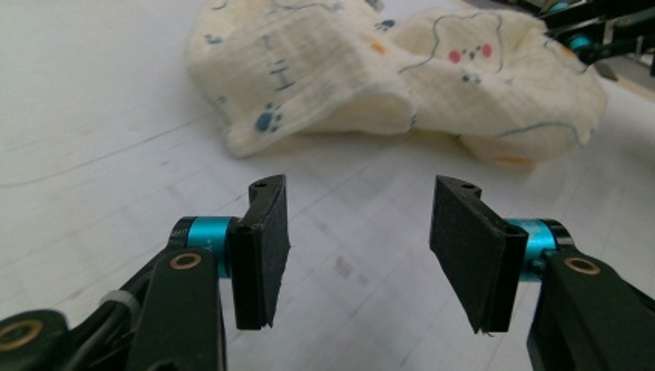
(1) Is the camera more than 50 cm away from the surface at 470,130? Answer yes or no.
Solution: No
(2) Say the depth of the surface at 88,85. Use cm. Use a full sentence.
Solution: The surface at 88,85 appears at a camera distance of 18.5 cm.
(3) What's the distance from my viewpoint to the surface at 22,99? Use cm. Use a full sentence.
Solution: The surface at 22,99 sits 16.9 cm from the camera.
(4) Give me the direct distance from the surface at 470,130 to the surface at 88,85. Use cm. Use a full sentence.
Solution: As the crow flies, the surface at 470,130 to the surface at 88,85 is 21.4 cm.
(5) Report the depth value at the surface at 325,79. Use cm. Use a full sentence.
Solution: Looking through the camera, the surface at 325,79 is about 16.6 cm away.
